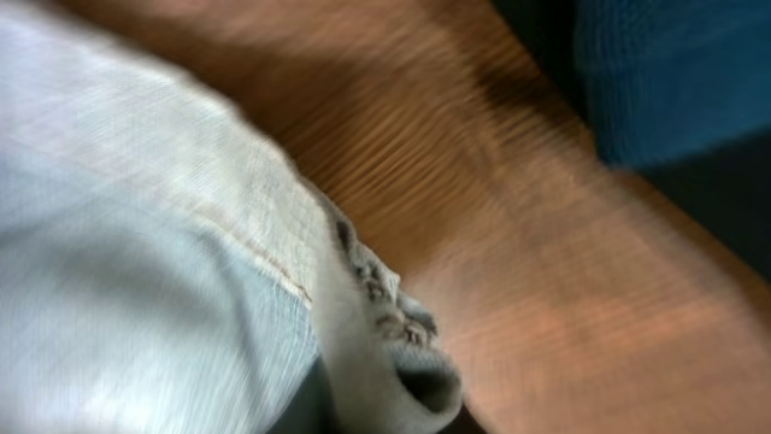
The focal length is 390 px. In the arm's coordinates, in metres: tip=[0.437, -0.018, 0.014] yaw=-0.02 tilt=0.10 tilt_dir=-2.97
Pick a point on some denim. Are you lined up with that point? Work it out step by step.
Denim: pixel (196, 287)
Spot straight below the gripper: (388, 304)
Gap right in the picture ≈ -0.059 m
Gap up in the picture ≈ 0.001 m
Picture right, in the arm's axes = (cos(yaw), sin(yaw)) = (cos(-0.02), sin(-0.02)) = (1.000, -0.020)
Picture up, in the arm's axes = (-sin(yaw), cos(yaw)) = (0.020, 1.000)
Move = gap right × picture right + gap up × picture up = -0.059 × (1.000, -0.020) + 0.001 × (0.020, 1.000) = (-0.059, 0.002) m
New position = tip + move = (0.437, -0.018) + (-0.059, 0.002) = (0.378, -0.016) m
Distance to move = √((-0.059)² + 0.002²) = 0.059 m
Lined up (within 0.02 m)? 0.059 ≥ 0.02, so no
